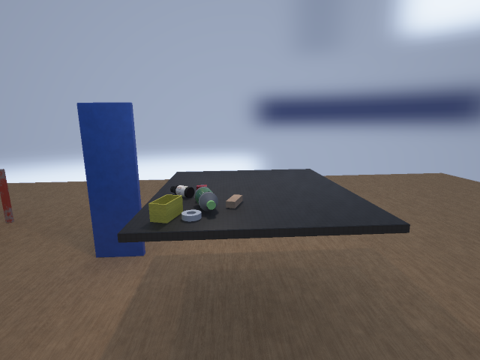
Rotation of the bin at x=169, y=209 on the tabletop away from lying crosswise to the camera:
76°
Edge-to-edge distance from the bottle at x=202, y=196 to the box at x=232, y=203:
3cm
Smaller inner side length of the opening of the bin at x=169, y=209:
5cm
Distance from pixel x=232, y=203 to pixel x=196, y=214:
17cm
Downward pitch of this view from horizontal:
12°
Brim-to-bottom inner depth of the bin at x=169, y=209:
6cm
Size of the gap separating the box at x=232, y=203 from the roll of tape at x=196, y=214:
12cm
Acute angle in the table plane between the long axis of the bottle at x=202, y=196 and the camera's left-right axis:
72°
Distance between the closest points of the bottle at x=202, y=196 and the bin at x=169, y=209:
5cm
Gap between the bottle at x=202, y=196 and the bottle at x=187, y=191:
10cm
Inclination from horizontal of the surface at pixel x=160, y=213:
90°
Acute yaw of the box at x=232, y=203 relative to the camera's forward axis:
17°
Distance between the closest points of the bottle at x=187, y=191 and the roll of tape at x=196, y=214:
21cm
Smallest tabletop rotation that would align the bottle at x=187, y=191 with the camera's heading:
53°
